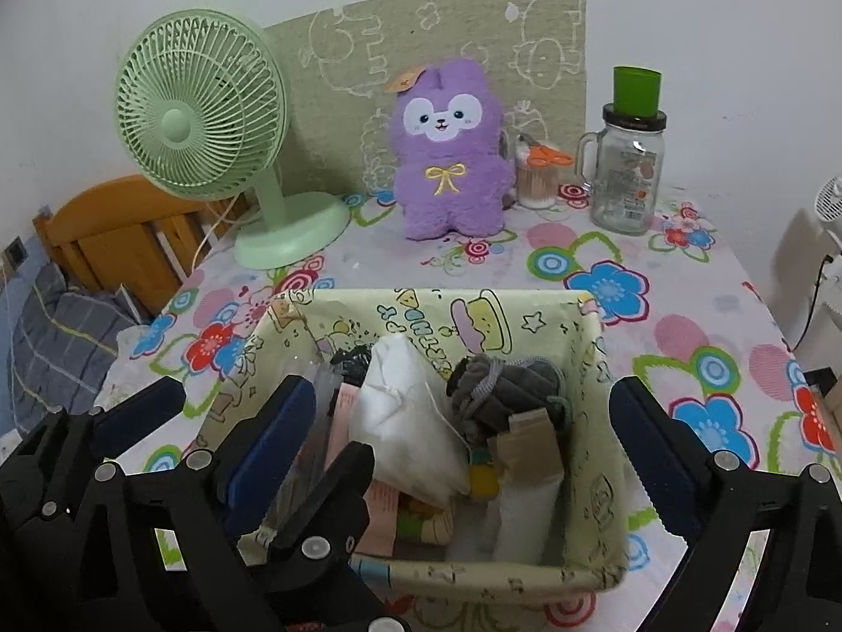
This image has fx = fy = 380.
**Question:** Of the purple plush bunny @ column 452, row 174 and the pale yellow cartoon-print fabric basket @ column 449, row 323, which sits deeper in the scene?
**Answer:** the purple plush bunny

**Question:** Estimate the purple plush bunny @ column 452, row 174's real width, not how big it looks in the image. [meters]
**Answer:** Best guess: 0.12 m.

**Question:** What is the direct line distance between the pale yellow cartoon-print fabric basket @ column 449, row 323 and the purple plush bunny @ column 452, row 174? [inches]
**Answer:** 9 in or so.

